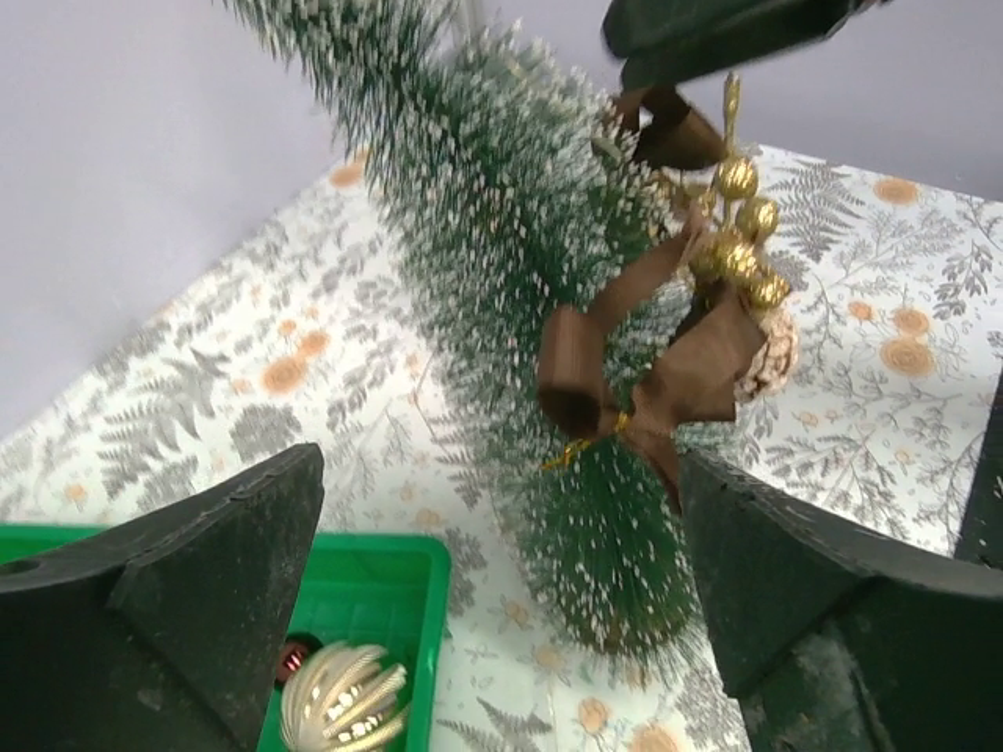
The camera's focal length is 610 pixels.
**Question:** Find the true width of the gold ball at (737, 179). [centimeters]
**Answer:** 1.4 centimeters

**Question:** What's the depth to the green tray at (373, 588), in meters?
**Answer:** 0.426 meters

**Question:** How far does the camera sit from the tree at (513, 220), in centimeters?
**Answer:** 18.2 centimeters

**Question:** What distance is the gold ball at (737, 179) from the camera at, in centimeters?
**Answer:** 20.0 centimeters

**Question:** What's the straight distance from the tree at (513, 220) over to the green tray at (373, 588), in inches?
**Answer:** 12.8 inches

